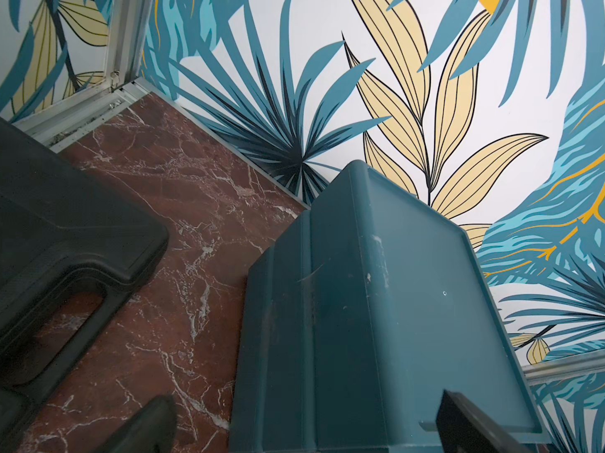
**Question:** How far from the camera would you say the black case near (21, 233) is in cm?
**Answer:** 21.4 cm

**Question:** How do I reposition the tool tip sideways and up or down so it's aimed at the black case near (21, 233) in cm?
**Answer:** left: 22.0 cm, up: 0.0 cm

